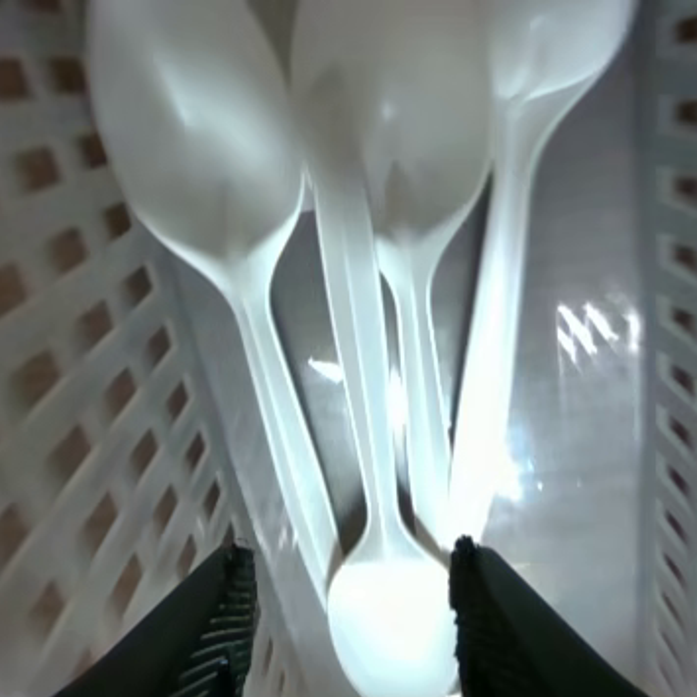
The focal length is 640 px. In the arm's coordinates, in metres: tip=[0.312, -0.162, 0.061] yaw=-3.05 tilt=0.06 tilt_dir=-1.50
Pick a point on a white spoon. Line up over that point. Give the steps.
White spoon: pixel (191, 99)
Going straight down, the gripper lands at: (344, 389)
Error right in the image: about -0.030 m
Error up in the image: about 0.066 m
Image right, in the arm's axes = (cos(yaw), sin(yaw)) = (cos(-3.05), sin(-3.05)) = (-0.996, -0.091)
Image up, in the arm's axes = (-sin(yaw), cos(yaw)) = (0.091, -0.996)
Move = error right * image right + error up * image up = -0.030 * (-0.996, -0.091) + 0.066 * (0.091, -0.996) = (0.036, -0.063) m
Goal = tip + move = (0.312, -0.162) + (0.036, -0.063) = (0.348, -0.225) m
Length of the move = sqrt(0.036^2 + (-0.063)^2) = 0.073 m
Lined up before moving (within 0.02 m)? 0.073 >= 0.02, so no
